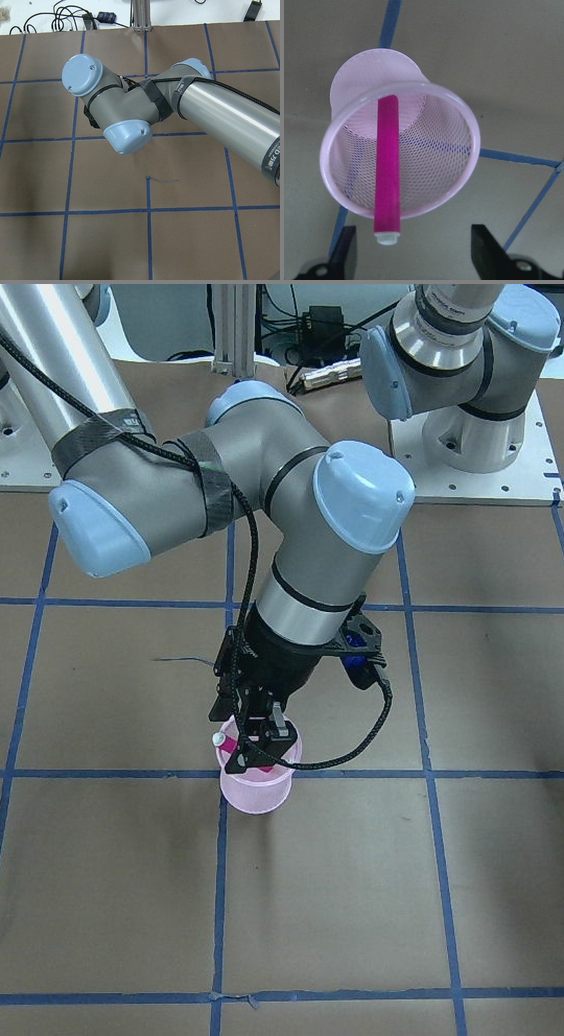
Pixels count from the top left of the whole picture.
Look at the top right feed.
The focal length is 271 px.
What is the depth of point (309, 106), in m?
0.226
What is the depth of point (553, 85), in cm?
26.0
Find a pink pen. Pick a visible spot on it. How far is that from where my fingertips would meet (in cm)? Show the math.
Where the fingertips would meet: at (412, 238), depth ≈ 16.0 cm
Pink pen: at (387, 174), depth ≈ 16.8 cm
Forward = object depth − fingertip depth = 16.8 − 16.0 = 0.8 cm
Right of the fingertips ≈ -1.6 cm
Down from the fingertips ≈ -3.6 cm
Straight-line distance = √(forward² + right² + down²) = √(0.8² + (-1.6)² + (-3.6)²) = 4.0 cm
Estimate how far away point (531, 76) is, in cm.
25.1
